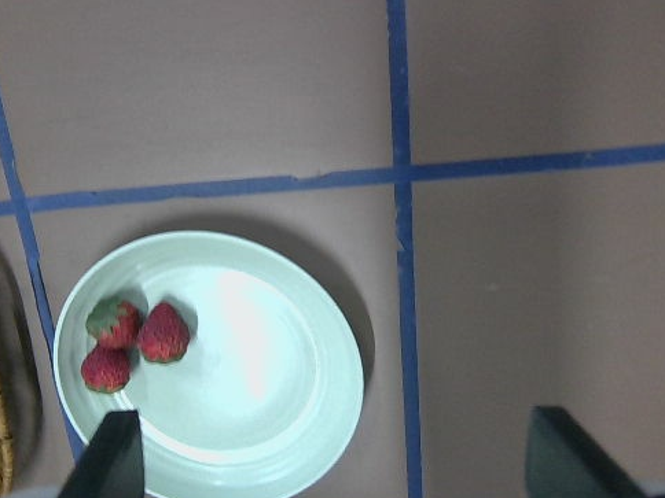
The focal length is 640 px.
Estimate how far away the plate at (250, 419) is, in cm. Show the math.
Actual span ≈ 19.5 cm
Edges: (88, 271), (331, 464)
Apparent span = sqrt((331 - 88)^2 + (464 - 271)^2) = 310 px
Distance = focal length * actual span / apparent span = 640 * 19.5 / 310 = 40.3 cm
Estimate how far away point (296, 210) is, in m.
0.383
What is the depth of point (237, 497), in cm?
43.5
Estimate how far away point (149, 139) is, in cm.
38.0
